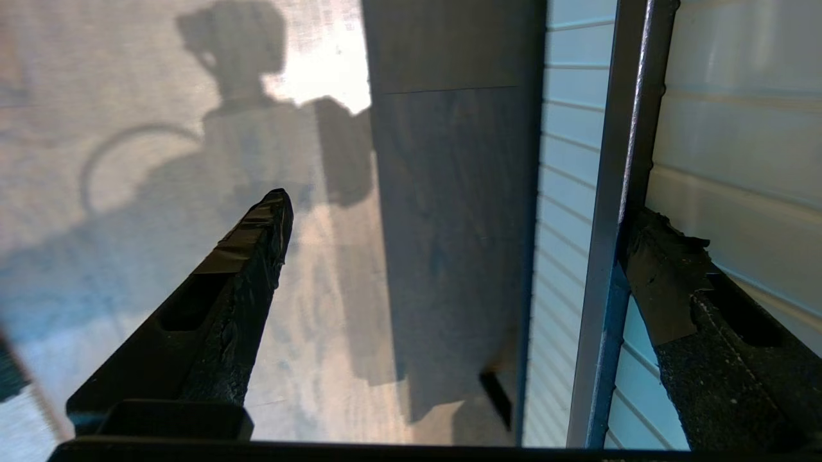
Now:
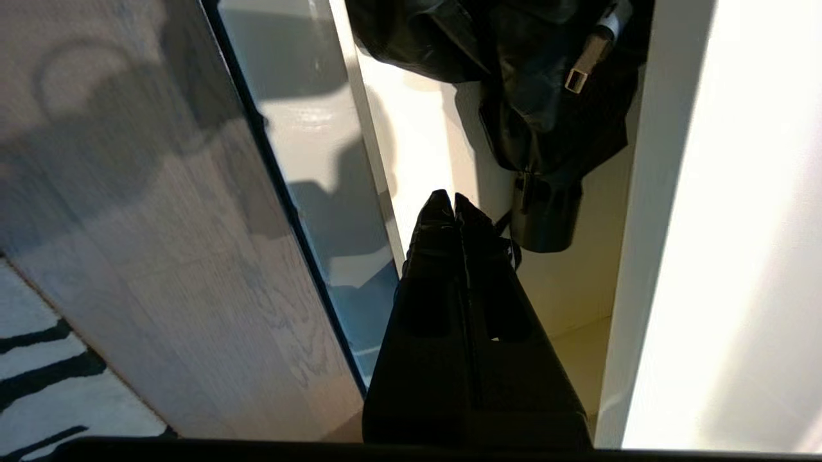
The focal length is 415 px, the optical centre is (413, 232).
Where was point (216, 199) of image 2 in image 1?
[294, 342]
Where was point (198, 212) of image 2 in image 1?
[268, 354]
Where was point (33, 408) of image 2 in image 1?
out of view
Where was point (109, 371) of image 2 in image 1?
out of view
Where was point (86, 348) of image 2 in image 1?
out of view
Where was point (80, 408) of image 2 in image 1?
out of view
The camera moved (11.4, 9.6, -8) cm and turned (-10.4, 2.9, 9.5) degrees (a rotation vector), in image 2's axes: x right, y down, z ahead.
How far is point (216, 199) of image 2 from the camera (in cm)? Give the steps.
In image 1: (294, 342)
Lens distortion: small
With the camera's turn undone = (294, 342) rotated by (10.4, -2.9, -9.5) degrees = (289, 285)
Parallax in y = 285 - 199 = 86 px
Pixels from centre = 285 - 232 = 53 px
Depth = (focal length × move down - pixels from centre × move ahead) / parallax = (415 × 9.6 - 53 × (-8)) / 86 = (3984 - (-424)) / 86 = 4408 / 86 = 51.3 cm
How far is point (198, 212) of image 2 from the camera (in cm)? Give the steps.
In image 1: (268, 354)
Lens distortion: small
With the camera's turn undone = (268, 354) rotated by (10.4, -2.9, -9.5) degrees = (266, 300)
Parallax in y = 300 - 212 = 88 px
Pixels from centre = 300 - 232 = 68 px
Depth = (focal length × move down - pixels from centre × move ahead) / parallax = (415 × 9.6 - 68 × (-8)) / 88 = (3984 - (-544)) / 88 = 4528 / 88 = 51.5 cm
